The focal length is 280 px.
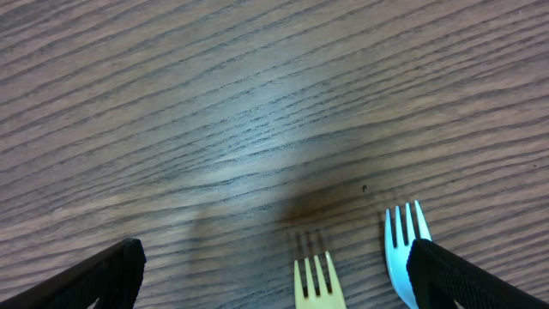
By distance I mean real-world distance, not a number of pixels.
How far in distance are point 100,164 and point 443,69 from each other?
7.67 inches

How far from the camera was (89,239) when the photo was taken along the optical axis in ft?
0.495

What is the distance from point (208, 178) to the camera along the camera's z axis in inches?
5.92

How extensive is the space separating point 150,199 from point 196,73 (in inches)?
2.90

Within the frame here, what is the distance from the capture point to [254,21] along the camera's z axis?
0.507ft

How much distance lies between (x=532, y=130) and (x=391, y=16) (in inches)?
3.79

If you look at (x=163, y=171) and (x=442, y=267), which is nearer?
(x=442, y=267)

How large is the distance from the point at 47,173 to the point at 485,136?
240mm

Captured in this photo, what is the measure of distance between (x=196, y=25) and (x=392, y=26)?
109 millimetres

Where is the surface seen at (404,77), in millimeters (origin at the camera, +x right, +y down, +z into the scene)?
(72, -41, 150)

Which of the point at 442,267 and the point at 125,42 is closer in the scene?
the point at 442,267

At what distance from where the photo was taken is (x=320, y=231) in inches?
5.78

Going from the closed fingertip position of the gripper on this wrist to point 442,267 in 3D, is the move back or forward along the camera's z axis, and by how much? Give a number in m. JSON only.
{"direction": "back", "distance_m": 0.019}

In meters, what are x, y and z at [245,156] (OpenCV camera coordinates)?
(-0.014, 0.002, 0.150)

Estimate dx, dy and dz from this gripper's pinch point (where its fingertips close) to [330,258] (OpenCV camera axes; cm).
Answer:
(3.1, 2.0, 5.0)

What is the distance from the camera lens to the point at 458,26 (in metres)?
0.151

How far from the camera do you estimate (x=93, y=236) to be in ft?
0.495

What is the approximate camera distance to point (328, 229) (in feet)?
0.481

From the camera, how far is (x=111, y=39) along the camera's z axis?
0.515ft

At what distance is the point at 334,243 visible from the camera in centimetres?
14.6

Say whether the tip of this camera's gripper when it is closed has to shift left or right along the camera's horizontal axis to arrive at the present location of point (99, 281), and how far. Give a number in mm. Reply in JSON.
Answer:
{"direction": "left", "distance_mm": 45}

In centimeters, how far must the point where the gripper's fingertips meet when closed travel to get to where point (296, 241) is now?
5.5

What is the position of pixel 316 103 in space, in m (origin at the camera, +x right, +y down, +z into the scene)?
(0.024, -0.027, 0.151)

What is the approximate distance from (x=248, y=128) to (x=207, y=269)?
0.078 metres
